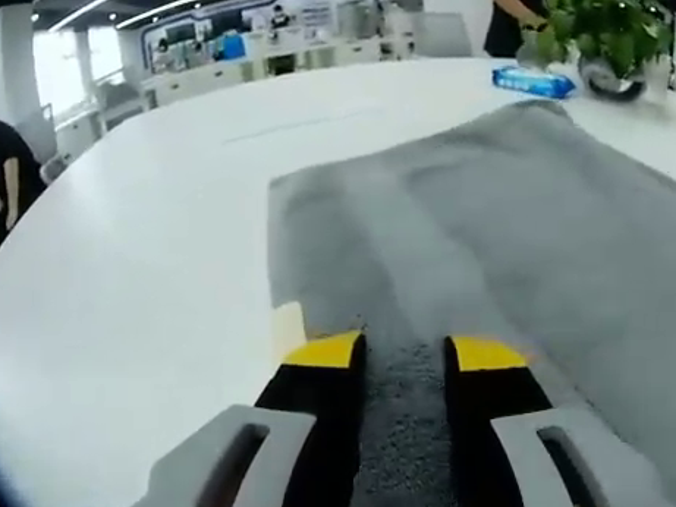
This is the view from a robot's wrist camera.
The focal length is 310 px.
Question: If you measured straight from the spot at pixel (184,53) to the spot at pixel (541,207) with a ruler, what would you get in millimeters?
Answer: 5835 millimetres

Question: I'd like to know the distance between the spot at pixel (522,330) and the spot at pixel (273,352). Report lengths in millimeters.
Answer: 110 millimetres

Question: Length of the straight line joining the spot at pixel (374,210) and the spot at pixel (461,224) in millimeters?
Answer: 56 millimetres

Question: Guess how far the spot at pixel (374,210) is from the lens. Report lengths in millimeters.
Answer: 195 millimetres

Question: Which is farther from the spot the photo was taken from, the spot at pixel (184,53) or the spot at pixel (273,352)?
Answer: the spot at pixel (184,53)

